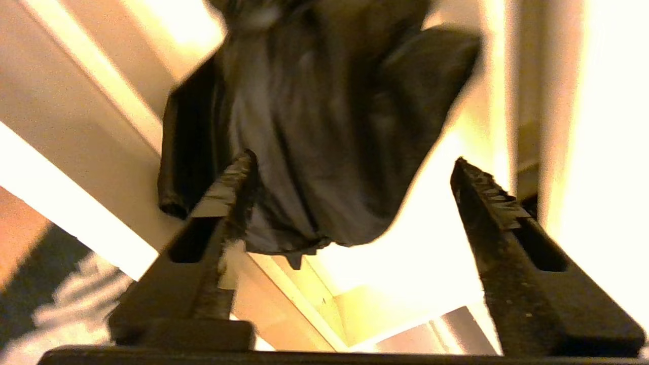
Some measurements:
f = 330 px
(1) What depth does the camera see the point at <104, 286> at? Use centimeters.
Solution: It's about 65.4 cm away.
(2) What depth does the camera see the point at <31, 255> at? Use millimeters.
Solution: The depth is 574 mm.
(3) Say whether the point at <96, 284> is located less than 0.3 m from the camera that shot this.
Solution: No.
